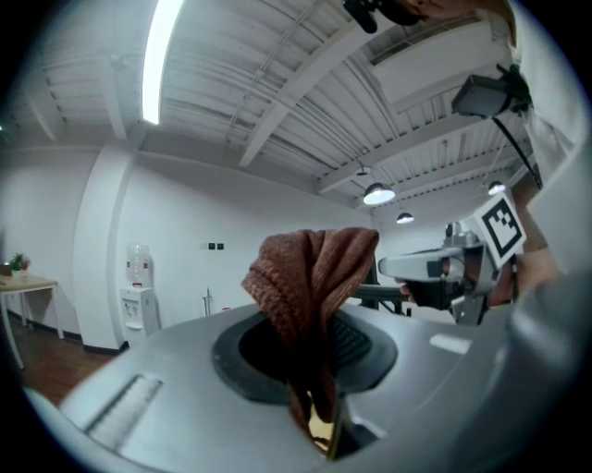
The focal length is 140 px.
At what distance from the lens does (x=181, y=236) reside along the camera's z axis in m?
1.35

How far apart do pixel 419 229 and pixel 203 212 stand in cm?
478.4

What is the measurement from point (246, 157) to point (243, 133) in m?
0.32

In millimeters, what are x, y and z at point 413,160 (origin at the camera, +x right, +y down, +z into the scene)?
(2118, -1343, 1964)

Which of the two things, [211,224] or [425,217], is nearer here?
[211,224]

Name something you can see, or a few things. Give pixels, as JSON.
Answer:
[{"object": "cloth", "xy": [313, 297]}]

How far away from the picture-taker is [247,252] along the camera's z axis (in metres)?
1.81

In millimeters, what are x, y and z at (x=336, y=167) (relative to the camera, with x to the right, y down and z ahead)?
(708, -1203, 2375)

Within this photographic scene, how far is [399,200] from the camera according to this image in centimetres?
361.4

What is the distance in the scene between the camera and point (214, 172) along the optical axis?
5.403ft

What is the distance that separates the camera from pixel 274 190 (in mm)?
2192

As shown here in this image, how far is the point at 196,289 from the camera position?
1.36m

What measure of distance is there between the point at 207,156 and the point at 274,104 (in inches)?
43.65

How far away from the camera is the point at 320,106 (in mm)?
1222

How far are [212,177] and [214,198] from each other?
0.957ft

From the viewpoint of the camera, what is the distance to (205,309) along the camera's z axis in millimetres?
1371

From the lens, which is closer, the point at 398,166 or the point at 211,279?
the point at 211,279
